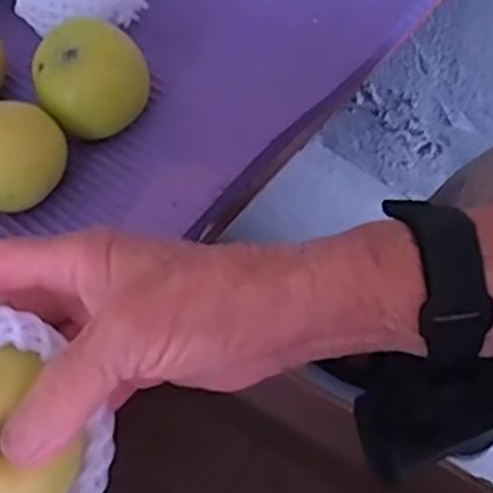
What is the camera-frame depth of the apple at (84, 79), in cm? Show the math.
Edge pixels: (90, 18), (90, 141)
Actual size parallel to the image plane ≈ 7.0 cm
Size in the image = 141 - 18 = 123 px
Focal length ≈ 760 px
Distance = focal length · actual size / size in the image = 760 · 7.0 / 123 = 43.3 cm
